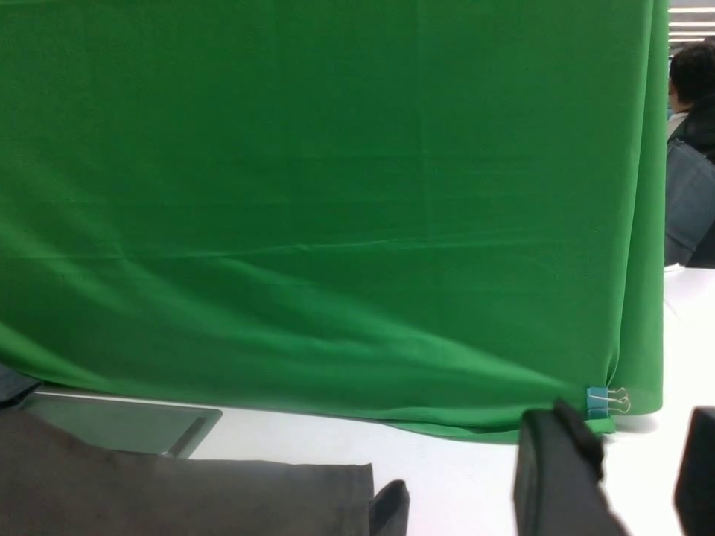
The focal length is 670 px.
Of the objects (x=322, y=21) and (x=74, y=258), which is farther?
(x=74, y=258)

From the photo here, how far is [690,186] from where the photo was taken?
4.227 feet

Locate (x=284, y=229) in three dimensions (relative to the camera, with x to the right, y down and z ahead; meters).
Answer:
(-0.072, -0.038, 0.666)

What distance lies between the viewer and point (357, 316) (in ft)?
2.234

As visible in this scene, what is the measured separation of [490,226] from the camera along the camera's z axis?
0.616m

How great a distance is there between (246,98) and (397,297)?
0.774 feet

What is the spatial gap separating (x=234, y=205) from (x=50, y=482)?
29.4 cm

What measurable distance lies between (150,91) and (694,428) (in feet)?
2.018

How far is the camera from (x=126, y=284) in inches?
28.57

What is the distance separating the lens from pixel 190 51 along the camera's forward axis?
0.619m

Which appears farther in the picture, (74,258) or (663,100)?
(74,258)

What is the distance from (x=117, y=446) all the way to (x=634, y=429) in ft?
1.608

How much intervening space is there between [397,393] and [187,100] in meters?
0.352

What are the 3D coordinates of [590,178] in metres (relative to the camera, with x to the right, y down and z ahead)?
(0.199, -0.077, 0.579)

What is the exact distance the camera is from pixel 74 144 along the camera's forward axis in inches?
26.86

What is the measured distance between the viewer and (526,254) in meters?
0.619

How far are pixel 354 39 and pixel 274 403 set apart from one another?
14.77 inches

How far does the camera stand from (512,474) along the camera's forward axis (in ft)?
1.929

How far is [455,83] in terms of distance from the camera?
22.73 inches

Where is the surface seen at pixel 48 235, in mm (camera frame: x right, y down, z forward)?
(-331, -35, 729)
